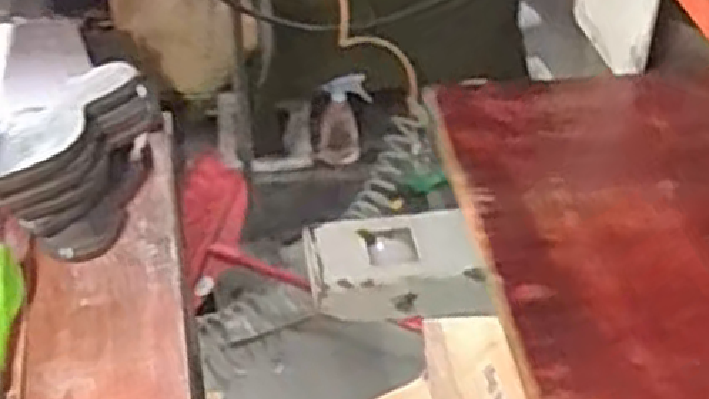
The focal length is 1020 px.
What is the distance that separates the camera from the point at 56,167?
3.229ft

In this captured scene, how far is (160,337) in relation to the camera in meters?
0.941

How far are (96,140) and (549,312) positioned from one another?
56.4 centimetres

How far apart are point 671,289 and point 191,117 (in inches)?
77.45

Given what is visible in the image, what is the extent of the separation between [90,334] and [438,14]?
118.9cm

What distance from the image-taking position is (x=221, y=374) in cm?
186.4

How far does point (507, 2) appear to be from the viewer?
81.54 inches

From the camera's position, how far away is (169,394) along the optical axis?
2.941ft

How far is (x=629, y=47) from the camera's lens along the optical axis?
89.6 centimetres

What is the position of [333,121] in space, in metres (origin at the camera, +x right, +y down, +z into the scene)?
(-0.048, -0.175, 2.307)

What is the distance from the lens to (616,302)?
652 mm

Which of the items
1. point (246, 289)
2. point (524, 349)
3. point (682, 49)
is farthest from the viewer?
point (246, 289)

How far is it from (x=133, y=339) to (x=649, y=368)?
19.89 inches

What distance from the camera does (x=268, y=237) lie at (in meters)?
2.160

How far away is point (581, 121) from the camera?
2.609 ft

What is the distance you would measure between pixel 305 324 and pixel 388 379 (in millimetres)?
209

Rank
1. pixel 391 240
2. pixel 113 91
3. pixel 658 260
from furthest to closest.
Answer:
pixel 113 91, pixel 391 240, pixel 658 260

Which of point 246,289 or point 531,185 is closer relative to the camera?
point 531,185

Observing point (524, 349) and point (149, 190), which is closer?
point (524, 349)

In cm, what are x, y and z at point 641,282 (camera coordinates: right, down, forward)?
(18.6, 5.4, 66.6)

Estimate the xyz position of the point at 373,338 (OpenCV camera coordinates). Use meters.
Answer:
(0.033, 0.245, 1.798)

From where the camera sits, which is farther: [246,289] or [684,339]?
[246,289]

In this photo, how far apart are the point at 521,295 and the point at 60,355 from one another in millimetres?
474
